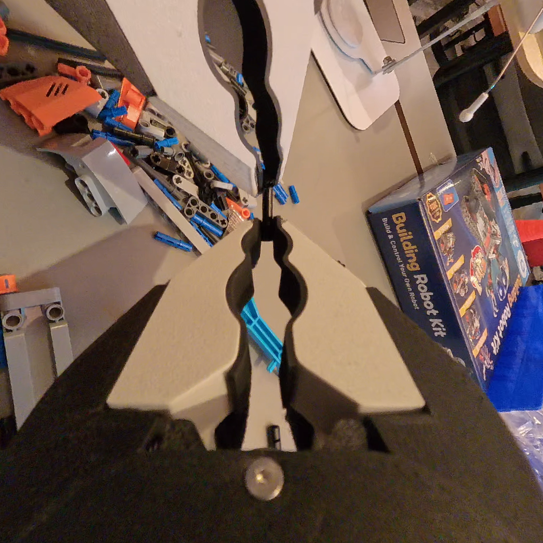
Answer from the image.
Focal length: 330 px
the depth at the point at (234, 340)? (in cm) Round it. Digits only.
8
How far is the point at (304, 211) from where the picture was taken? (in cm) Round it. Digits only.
29
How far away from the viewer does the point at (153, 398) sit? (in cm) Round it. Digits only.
7
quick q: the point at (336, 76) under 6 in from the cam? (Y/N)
N.
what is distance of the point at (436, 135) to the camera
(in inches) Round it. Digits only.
20
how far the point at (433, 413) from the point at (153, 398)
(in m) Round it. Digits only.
0.05
